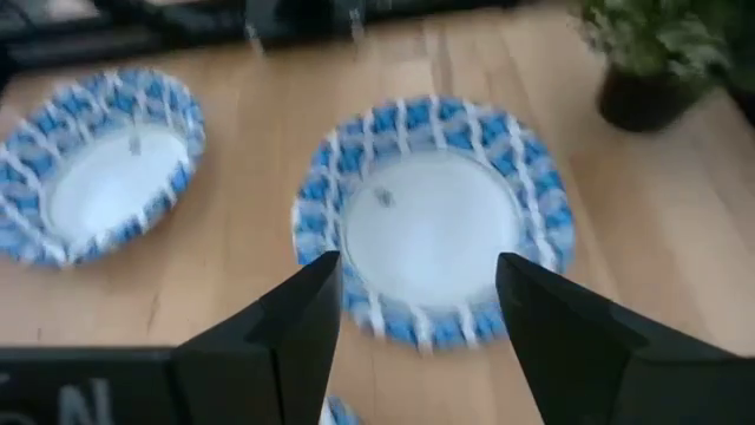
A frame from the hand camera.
Quick one: depth of the small green potted plant located at (656,36), in centimeters? Round it. Spell it out.
twenty centimetres
Where does the small green potted plant located at (656,36) sit, left or right, with respect to the gripper?
right
